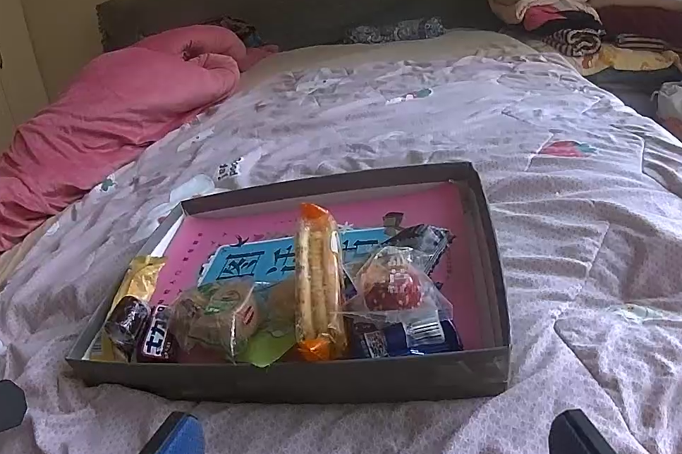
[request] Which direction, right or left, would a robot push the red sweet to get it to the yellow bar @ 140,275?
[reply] left
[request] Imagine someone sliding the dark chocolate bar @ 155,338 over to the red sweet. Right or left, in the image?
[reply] right
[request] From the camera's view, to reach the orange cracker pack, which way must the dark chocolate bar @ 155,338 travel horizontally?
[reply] right
